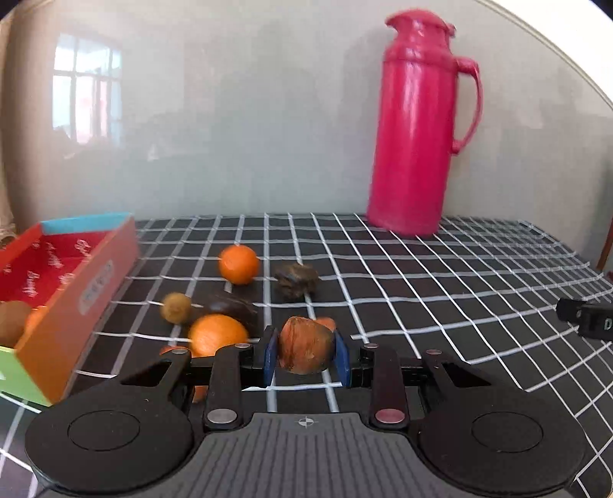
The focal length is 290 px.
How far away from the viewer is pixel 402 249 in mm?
388

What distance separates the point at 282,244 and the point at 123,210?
0.341 m

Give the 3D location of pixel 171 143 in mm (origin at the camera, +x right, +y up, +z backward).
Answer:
(-236, 211, -430)

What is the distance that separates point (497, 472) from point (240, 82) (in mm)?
526

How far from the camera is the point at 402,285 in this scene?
0.306 meters

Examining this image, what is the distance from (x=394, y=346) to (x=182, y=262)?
25.1 centimetres

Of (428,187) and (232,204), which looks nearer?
(428,187)

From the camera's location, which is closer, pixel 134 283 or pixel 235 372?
pixel 235 372

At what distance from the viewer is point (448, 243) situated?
424mm

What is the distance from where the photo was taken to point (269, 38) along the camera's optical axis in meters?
0.370

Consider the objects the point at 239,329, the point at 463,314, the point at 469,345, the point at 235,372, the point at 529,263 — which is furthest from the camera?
the point at 529,263

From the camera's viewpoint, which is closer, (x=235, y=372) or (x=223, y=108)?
(x=235, y=372)

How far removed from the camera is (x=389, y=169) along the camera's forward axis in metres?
0.421

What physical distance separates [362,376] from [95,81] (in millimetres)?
611

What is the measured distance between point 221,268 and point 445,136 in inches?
14.84

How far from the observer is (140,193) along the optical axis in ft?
1.505

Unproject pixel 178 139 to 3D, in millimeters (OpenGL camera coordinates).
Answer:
(-222, 217, -430)

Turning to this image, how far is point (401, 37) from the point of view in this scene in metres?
0.327

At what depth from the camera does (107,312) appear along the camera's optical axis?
224 mm

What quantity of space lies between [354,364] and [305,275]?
16.8cm

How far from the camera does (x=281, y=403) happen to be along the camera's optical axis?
0.170 metres

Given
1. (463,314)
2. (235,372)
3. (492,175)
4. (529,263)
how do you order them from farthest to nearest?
1. (492,175)
2. (529,263)
3. (463,314)
4. (235,372)

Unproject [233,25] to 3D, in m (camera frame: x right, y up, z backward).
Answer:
(-0.124, 0.405, -0.347)
